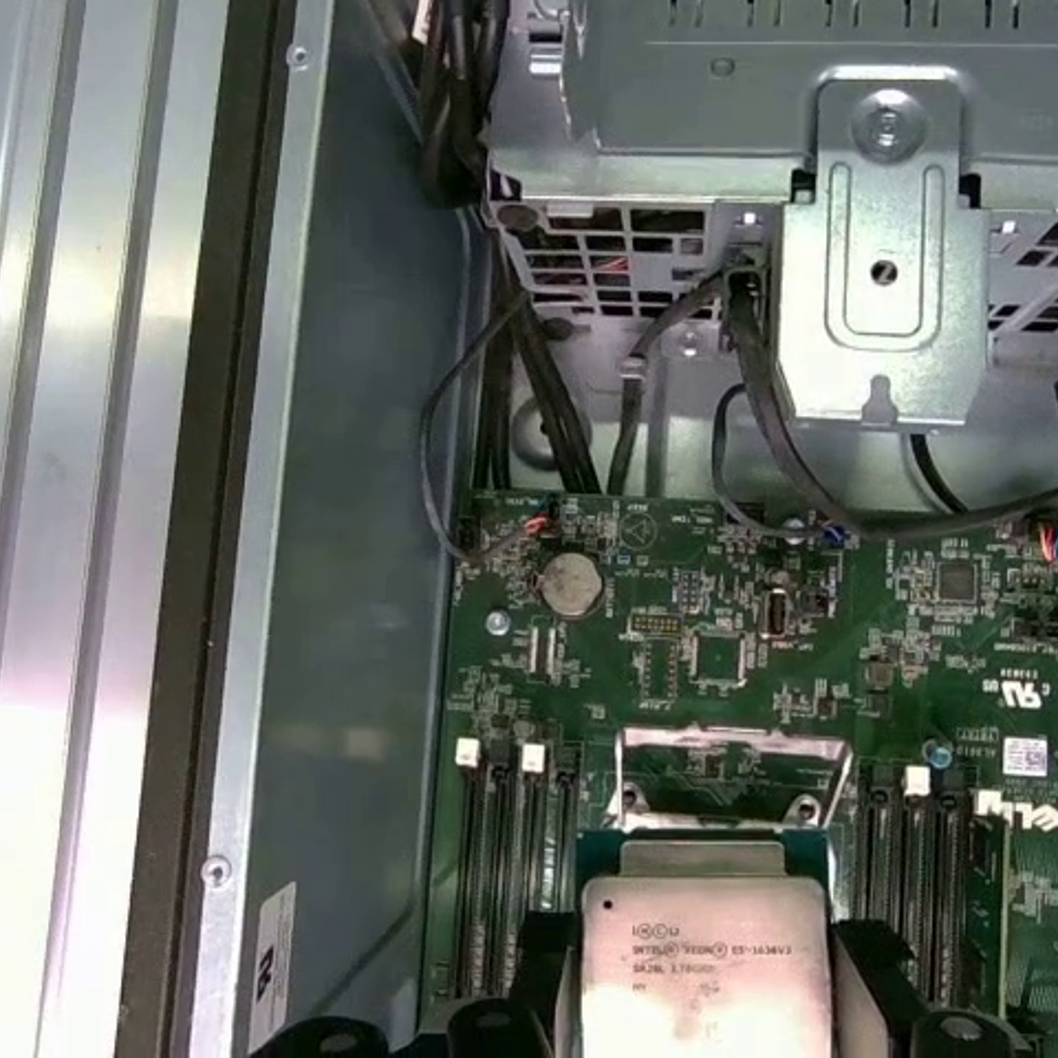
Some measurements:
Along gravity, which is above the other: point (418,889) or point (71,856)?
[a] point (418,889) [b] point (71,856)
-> a
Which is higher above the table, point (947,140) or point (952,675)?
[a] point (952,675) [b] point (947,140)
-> b
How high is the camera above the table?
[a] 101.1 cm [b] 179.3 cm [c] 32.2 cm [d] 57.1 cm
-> c
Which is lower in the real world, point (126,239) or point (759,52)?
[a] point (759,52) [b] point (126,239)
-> b
